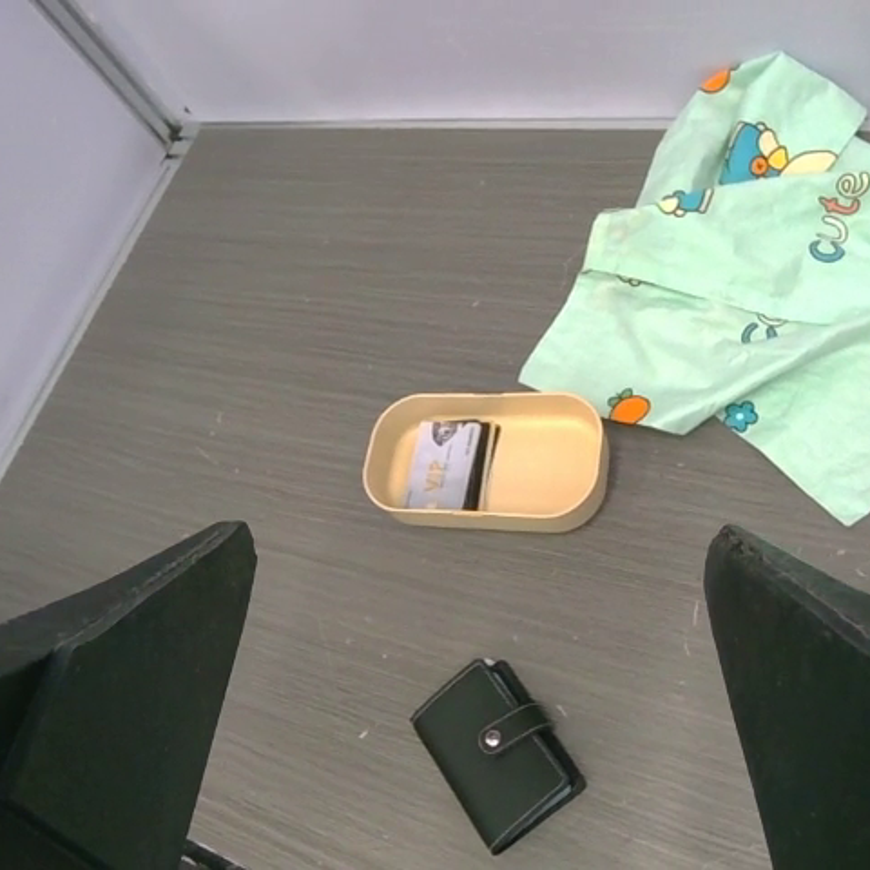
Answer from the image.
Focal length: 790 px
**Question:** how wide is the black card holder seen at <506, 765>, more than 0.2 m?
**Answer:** No

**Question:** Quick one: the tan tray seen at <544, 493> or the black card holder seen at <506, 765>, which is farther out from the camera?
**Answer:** tan tray

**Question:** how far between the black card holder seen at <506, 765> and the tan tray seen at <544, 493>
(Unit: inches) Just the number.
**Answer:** 7.8

